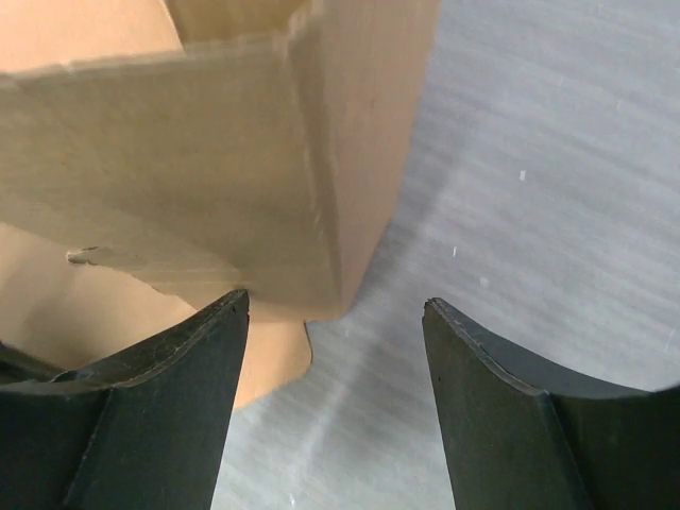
How far away from the viewer does pixel (404,265) sit? A rough figure will do.
Answer: About 22 cm
Can you estimate how far pixel (404,265) is from pixel (588,217)? A rough figure will do.
Answer: About 10 cm
Work out how far pixel (589,217) is from the camera's viewpoint. A rough figure will do.
Answer: About 21 cm
Determine whether pixel (512,103) is positioned at a distance of less than 11 cm from the camera.
Answer: No
Could you estimate how far pixel (512,85) is from the camera? A rough figure will do.
Answer: About 24 cm
